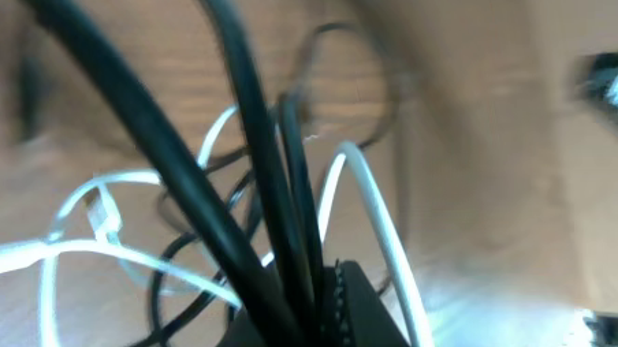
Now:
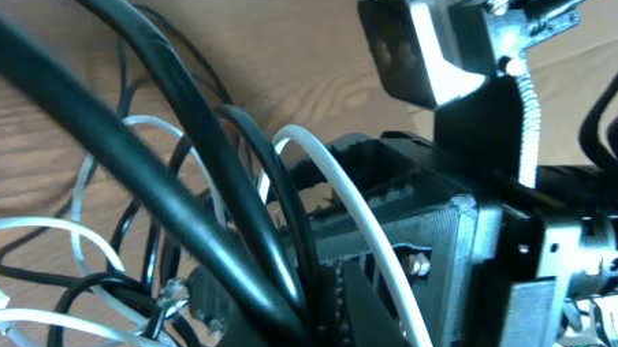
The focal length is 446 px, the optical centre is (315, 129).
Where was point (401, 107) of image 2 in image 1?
[543, 105]
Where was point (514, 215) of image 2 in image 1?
out of view
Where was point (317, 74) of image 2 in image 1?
[469, 55]
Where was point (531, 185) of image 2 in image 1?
out of view
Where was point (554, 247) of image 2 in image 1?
out of view
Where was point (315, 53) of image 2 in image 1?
[468, 34]
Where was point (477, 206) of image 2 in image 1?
out of view
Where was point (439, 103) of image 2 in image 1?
out of view
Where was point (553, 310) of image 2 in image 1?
out of view
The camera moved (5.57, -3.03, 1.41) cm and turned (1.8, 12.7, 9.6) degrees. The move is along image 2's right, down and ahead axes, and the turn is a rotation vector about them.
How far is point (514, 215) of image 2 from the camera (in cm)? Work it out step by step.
In image 1: out of view, so can't triangulate
Estimated depth: about 12.7 cm
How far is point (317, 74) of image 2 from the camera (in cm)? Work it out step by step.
In image 1: (469, 55)
Lens distortion: small
Without the rotation = (469, 55) rotated by (-1.8, -12.7, -9.6) degrees = (352, 57)
Parallax in x = 352 - 317 = 35 px
Pixels from centre = 352 - 315 = 37 px
Depth = (focal length * move right - pixels from centre * move ahead) / parallax = (446 * 5.57 - 37 * 1.41) / 35 = (2484.22 - 52.17) / 35 = 2432.05 / 35 = 69.5 cm
